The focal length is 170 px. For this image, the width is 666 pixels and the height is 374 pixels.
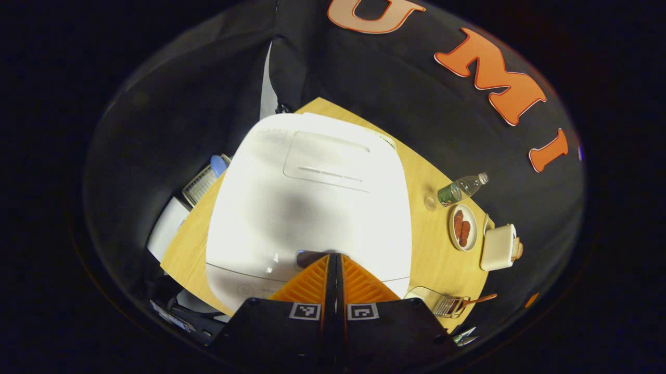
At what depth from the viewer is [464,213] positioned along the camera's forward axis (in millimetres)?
513

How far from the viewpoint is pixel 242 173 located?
0.178 metres

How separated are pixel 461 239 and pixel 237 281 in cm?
66.8

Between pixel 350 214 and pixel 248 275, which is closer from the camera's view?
pixel 248 275

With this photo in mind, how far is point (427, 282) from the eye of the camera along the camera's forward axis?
13.99 inches

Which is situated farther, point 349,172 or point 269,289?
point 349,172

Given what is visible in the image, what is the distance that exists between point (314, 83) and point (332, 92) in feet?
0.352

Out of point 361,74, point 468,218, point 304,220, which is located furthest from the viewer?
point 468,218

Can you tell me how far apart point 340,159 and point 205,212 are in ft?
1.075

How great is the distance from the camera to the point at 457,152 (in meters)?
0.477

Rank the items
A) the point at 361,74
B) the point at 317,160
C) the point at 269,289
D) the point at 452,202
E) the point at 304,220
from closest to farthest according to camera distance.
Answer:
1. the point at 269,289
2. the point at 304,220
3. the point at 317,160
4. the point at 452,202
5. the point at 361,74

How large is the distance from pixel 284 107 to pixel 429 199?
2.963 ft

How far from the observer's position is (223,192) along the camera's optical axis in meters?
0.159

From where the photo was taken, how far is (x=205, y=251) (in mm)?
259

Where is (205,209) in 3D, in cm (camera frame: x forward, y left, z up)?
(29.9, 29.6, -5.3)

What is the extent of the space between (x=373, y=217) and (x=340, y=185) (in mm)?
64

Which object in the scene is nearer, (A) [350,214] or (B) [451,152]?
(A) [350,214]

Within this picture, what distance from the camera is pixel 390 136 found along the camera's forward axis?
1.931 ft

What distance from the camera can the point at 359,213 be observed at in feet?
0.668

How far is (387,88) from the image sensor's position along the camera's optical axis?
0.453m

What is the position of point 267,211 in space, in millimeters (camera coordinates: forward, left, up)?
(170, 71, -28)

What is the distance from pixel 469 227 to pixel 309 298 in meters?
0.701

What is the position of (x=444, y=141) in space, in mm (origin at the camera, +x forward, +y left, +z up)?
(487, -404, 196)
